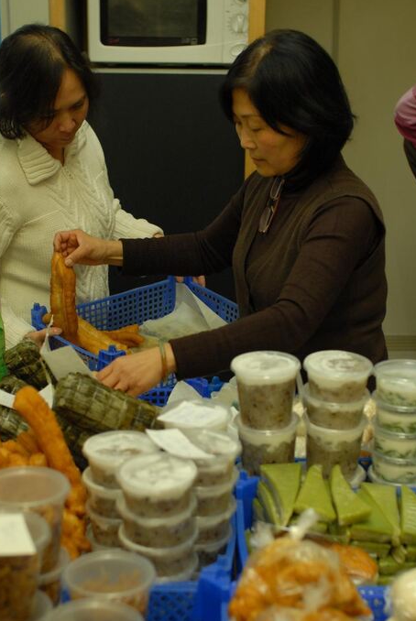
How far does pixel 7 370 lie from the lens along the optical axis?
1.83 m

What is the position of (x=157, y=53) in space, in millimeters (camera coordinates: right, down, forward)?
(-196, -991, 3212)

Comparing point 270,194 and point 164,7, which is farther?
point 164,7

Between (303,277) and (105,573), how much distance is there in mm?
830

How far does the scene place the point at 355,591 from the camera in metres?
0.98

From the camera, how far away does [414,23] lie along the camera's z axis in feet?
13.2

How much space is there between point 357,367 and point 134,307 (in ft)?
3.99

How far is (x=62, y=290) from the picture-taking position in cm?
204

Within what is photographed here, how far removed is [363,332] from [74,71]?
1.03 m

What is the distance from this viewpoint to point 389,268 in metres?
4.34

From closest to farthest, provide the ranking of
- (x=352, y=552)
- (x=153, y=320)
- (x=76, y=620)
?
1. (x=76, y=620)
2. (x=352, y=552)
3. (x=153, y=320)

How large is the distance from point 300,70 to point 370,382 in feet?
2.32

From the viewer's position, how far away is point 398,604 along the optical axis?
1045 millimetres

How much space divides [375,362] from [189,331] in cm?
60

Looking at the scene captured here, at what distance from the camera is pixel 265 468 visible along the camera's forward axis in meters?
1.34

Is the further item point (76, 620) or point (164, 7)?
point (164, 7)

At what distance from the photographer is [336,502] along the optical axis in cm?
126

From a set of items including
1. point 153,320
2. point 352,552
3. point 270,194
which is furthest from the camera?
point 153,320

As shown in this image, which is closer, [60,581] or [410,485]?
[60,581]

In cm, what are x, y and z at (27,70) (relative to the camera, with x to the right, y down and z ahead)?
(-46, -61, 213)

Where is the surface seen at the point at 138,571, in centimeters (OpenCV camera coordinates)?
(-9, 32, 102)

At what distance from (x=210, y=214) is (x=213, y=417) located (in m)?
2.17

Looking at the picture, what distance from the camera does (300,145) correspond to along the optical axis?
1.84 metres
